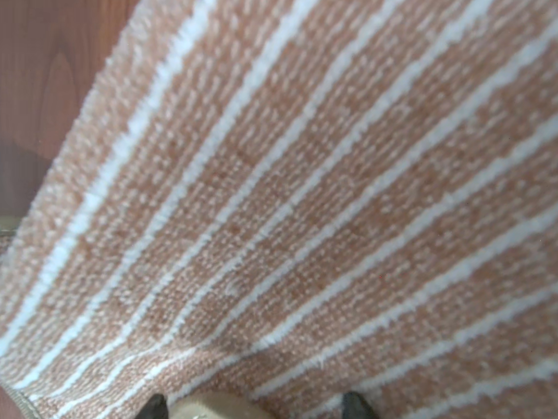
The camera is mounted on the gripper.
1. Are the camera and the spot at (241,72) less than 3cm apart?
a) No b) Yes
a) No
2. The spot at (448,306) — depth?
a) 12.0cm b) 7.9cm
b) 7.9cm
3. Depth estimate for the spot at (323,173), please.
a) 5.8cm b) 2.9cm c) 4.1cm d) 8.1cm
d) 8.1cm
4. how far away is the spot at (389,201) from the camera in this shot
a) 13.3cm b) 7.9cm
b) 7.9cm
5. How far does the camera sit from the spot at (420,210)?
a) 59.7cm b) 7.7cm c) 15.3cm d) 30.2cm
b) 7.7cm
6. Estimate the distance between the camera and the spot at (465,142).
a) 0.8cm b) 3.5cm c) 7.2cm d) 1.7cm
c) 7.2cm
